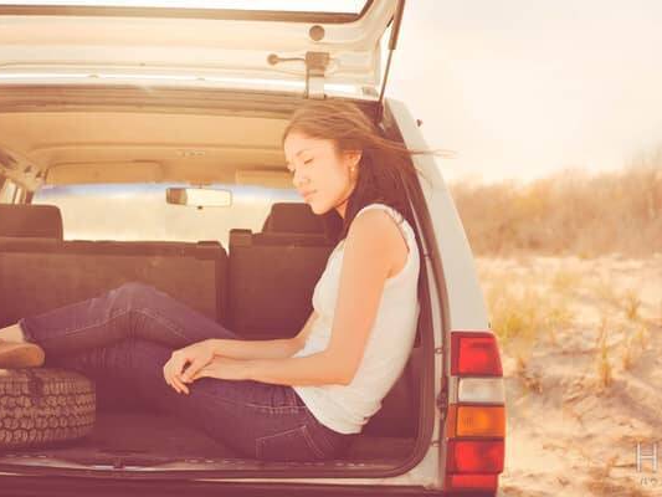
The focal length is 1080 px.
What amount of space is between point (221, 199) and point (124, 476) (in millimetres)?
2255

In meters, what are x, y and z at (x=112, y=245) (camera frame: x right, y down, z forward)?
(-0.81, -0.01, 4.00)

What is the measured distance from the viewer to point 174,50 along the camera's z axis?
350 centimetres

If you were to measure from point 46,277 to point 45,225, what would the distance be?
0.65 meters

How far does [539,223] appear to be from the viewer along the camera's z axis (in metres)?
24.5

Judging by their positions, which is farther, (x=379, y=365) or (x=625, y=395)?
(x=625, y=395)

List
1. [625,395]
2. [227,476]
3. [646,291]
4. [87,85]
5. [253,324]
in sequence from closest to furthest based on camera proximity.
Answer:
[227,476] → [87,85] → [253,324] → [625,395] → [646,291]

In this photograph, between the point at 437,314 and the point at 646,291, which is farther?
the point at 646,291

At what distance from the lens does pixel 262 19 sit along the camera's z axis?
3410 millimetres

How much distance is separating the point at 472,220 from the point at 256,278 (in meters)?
23.6

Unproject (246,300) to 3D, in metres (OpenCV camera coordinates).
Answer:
(-0.34, 0.20, 4.27)

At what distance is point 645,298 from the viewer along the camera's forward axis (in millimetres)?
13513

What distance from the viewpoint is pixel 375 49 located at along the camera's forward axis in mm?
3517

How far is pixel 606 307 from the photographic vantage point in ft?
41.9

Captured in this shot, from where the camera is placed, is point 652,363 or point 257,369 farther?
point 652,363

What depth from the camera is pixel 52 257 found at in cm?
396

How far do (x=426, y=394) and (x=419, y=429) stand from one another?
0.09m

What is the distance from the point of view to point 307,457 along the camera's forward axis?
2.93 meters

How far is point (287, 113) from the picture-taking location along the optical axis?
3.39 meters

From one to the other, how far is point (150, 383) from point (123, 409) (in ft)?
1.89

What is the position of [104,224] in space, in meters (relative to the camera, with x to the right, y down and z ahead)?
(-1.78, -0.19, 8.44)

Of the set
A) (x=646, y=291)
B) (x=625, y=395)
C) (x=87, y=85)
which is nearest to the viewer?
(x=87, y=85)

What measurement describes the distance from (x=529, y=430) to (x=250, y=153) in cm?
392
